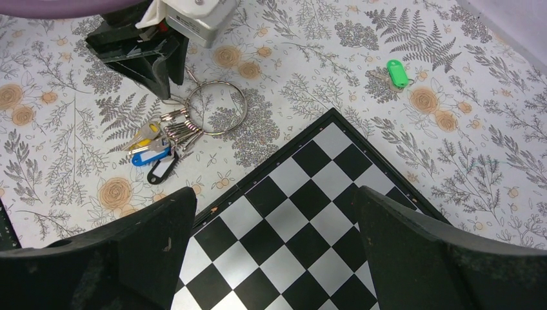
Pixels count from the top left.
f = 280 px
Relative to the gripper's fingertips, what are the x, y and z of the green-headed key? Camera axes x right, y down, z forward; units centimeters. (17.3, -14.8, 25.1)
